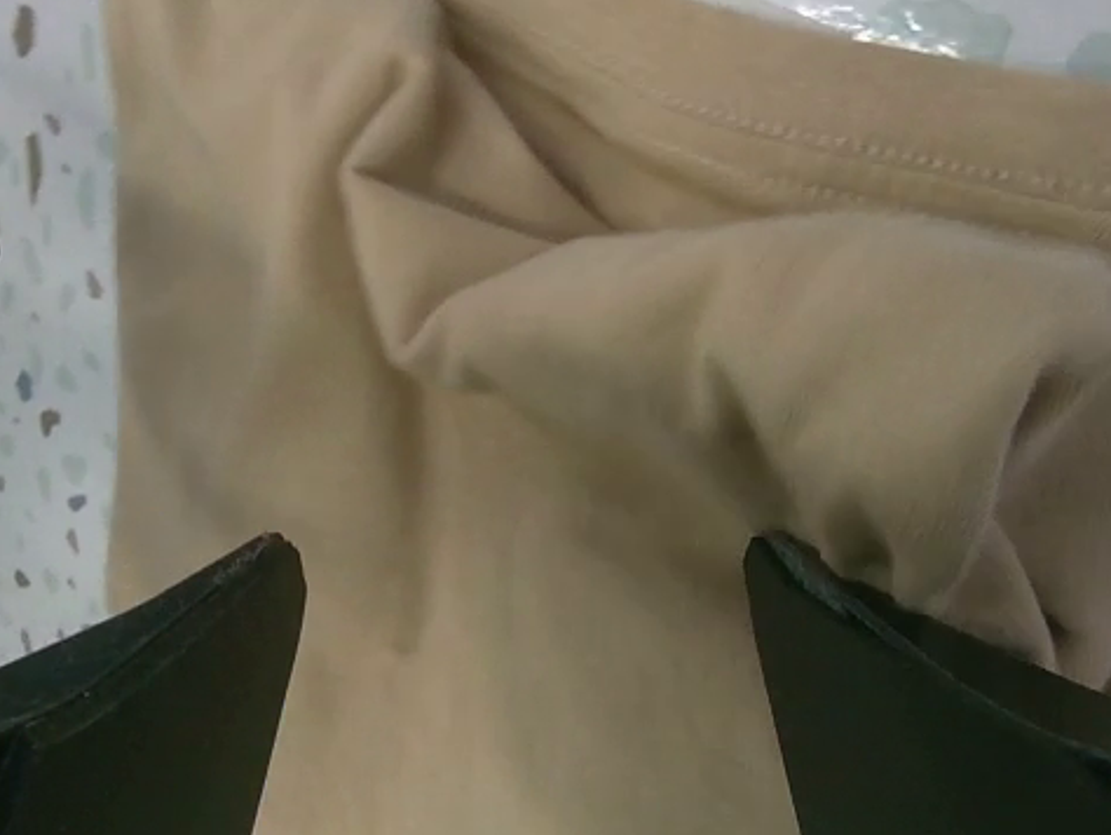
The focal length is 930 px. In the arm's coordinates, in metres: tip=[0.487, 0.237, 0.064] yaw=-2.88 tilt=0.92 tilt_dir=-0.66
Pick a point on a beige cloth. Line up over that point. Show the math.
Beige cloth: pixel (549, 275)
Spot straight below the gripper: (609, 518)
Offset right in the image ≈ 0.006 m (measured in the arm's xy plane; from this camera angle, the point appears left of the landing spot)
Offset up in the image ≈ 0.044 m
Image right, in the arm's axes = (cos(yaw), sin(yaw)) = (cos(-2.88), sin(-2.88)) = (-0.966, -0.259)
Image up, in the arm's axes = (-sin(yaw), cos(yaw)) = (0.259, -0.966)
Move = offset right × image right + offset up × image up = 0.006 × (-0.966, -0.259) + 0.044 × (0.259, -0.966) = (0.006, -0.044) m
New position = tip + move = (0.487, 0.237) + (0.006, -0.044) = (0.493, 0.193) m
Length of the move = √(0.006² + (-0.044)²) = 0.044 m
Lined up before the move (within 0.02 m)? 0.044 ≥ 0.02, so no
